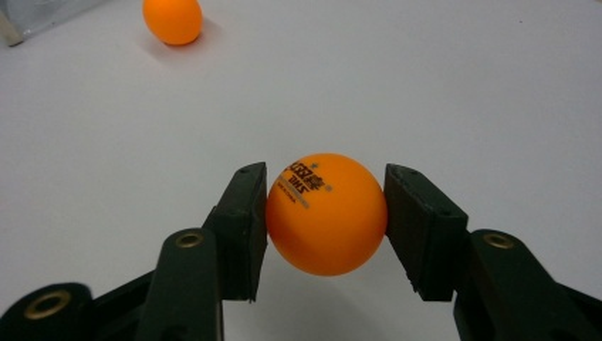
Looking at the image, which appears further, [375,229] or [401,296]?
[401,296]

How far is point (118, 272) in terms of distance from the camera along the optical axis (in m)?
0.151

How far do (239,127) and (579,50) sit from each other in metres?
0.265

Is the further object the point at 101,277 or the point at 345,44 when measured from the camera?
the point at 345,44

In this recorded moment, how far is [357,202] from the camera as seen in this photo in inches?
2.87

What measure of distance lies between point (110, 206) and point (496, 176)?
22.0 cm

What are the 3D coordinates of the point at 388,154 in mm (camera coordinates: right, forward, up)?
(53, 187, 10)

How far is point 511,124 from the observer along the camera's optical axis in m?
0.200

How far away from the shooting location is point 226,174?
17.9 centimetres

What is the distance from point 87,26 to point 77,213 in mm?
165

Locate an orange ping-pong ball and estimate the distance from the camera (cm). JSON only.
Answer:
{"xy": [327, 213], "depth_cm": 7.1}

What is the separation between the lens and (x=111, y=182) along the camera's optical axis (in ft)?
0.575

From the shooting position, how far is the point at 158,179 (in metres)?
0.176

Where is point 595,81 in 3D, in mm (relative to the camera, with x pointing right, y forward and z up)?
(212, 220, 63)

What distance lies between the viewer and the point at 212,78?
0.216 metres

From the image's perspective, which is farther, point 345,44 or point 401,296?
point 345,44

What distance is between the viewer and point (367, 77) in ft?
0.717

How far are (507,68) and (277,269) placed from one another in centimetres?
21.7
